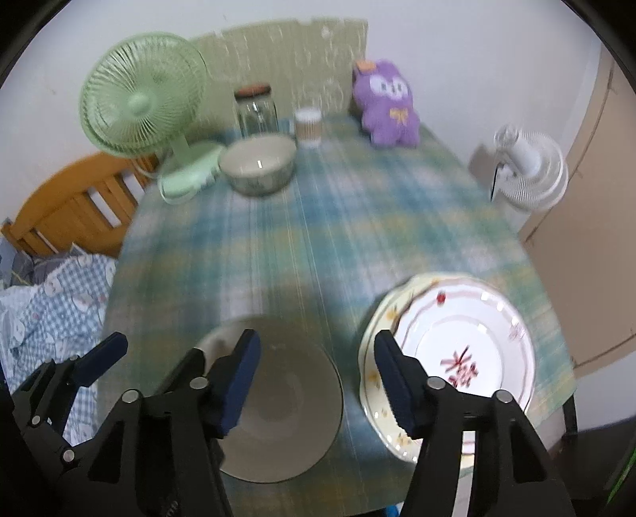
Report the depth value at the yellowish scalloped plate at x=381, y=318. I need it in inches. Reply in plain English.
As far as I can tell, the yellowish scalloped plate at x=381, y=318 is 9.0 inches from the camera.

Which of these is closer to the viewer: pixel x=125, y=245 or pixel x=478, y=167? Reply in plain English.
Looking at pixel x=125, y=245 and pixel x=478, y=167, the camera sits closer to pixel x=125, y=245.

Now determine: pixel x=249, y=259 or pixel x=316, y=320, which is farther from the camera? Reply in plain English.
Depth comparison of pixel x=249, y=259 and pixel x=316, y=320: the farther is pixel x=249, y=259.

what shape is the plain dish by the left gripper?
round

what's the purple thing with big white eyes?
a plush toy

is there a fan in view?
Yes, there's a fan in view.

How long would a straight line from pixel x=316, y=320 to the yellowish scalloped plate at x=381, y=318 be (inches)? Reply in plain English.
The direct distance between pixel x=316, y=320 and the yellowish scalloped plate at x=381, y=318 works out to 3.0 inches.

